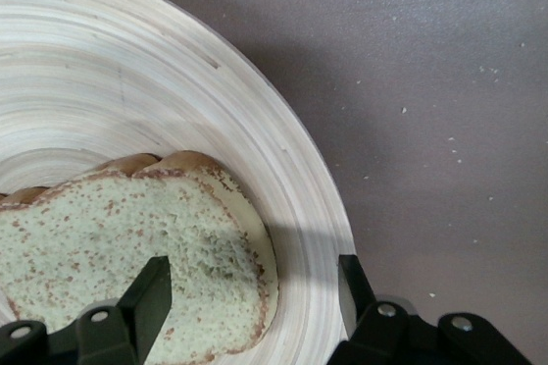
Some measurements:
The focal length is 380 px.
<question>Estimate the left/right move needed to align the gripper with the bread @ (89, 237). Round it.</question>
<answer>Left: 8 centimetres.</answer>
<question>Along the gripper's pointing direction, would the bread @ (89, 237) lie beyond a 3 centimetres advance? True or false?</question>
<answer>False.</answer>
